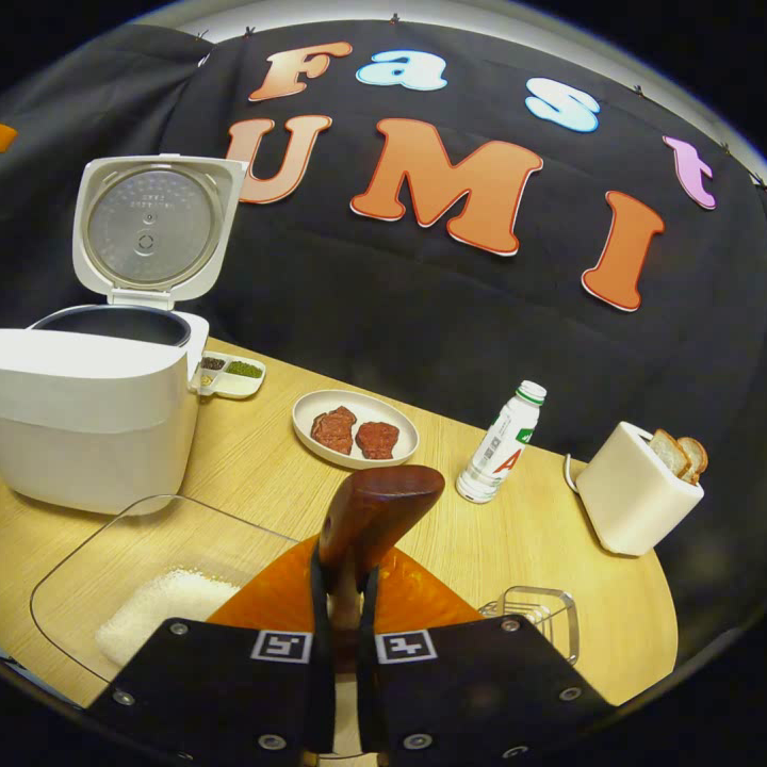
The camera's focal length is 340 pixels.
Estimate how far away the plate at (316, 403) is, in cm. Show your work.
Actual size: about 20.7 cm
Edge pixels: (293, 410), (414, 450)
Size in pixels = sqrt((414 - 293)^2 + (450 - 410)^2) = 127 px
Distance from the camera = focal length * actual size / size in pixels = 340 * 20.7 / 127 = 55.4 cm
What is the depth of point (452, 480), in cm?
46.9
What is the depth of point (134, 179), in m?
0.28
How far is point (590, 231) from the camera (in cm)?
48.1
